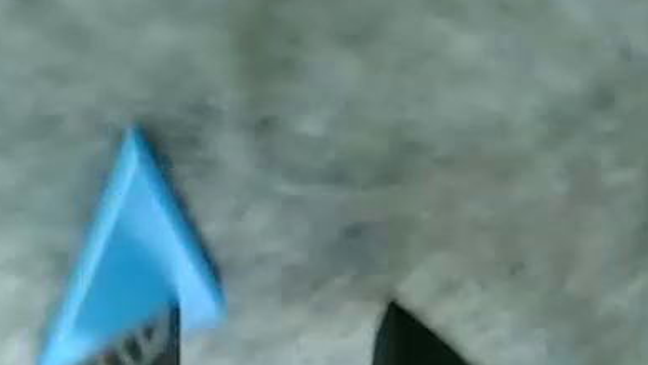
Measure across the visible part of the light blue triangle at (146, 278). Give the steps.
Real size ≈ 2.3 cm
Opposite edges: (80, 252), (221, 307)
Size in the image = √((221 - 80)² + (307 - 252)²) = 151 px
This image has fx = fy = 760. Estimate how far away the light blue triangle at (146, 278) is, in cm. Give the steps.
Distance = focal length × real size / size in the image = 760 × 2.3 / 151 = 11.6 cm
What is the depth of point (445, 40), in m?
0.10
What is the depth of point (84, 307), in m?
0.11
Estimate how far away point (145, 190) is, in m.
0.10
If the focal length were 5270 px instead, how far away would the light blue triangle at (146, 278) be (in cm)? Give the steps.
Distance = focal length × real size / size in the image = 5270 × 2.3 / 151 = 80.3 cm
